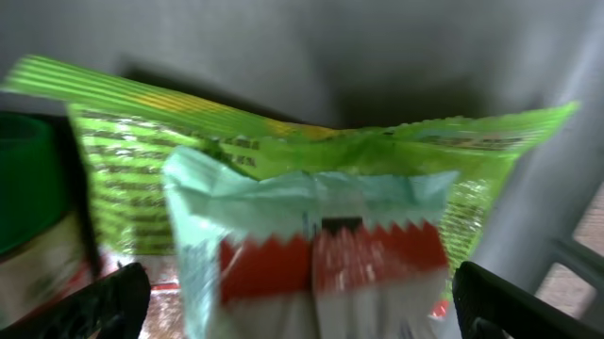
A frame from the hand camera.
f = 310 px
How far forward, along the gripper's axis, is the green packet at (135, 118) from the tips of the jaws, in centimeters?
1.1 cm
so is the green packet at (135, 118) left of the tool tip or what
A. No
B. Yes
B
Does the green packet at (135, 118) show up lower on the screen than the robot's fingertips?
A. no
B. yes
A
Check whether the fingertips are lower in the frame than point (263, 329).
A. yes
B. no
B
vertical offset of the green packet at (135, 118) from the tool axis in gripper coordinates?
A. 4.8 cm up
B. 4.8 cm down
A
